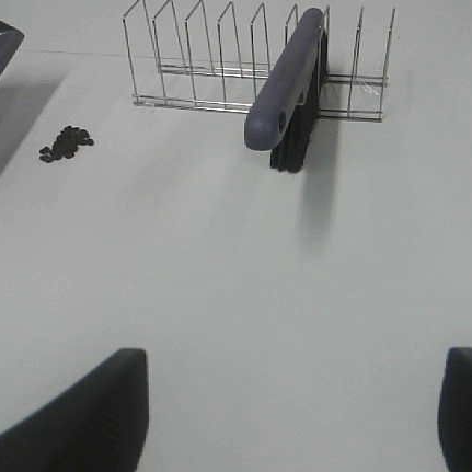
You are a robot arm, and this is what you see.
fingertips to the handle along approach axis	36.4 cm
